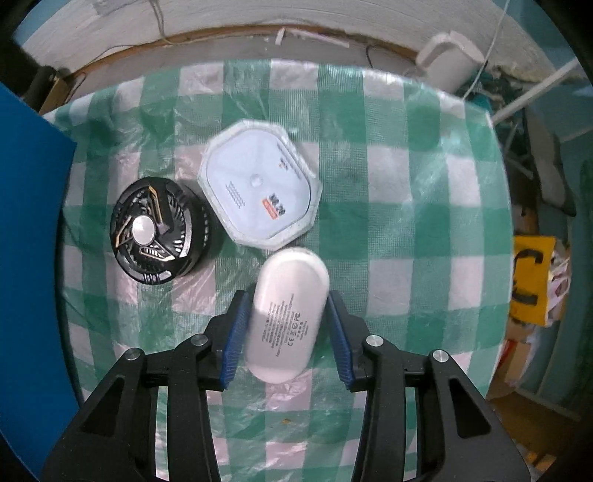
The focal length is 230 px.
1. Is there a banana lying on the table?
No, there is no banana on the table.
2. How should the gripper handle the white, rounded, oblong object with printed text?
It should hold the object gently by its two long sides, using only enough force to prevent it from slipping.
3. the spot seen at (287,315) or point (120,270) nearer to camera
the spot seen at (287,315)
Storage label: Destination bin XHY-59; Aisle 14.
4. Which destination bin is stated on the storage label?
Bin XHY-59.
5. Determine whether the spot seen at (156,230) is located at a distance greater than 70 mm from the camera.
yep
6. Which one is deeper in the image, the octagonal white case seen at (259,193) or point (193,413)?
the octagonal white case seen at (259,193)
7. How far does the octagonal white case seen at (259,193) sit from the spot seen at (287,315)? Use mm. Roughly is fine.
61 mm
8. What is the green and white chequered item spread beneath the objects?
It is a chequered table covering.
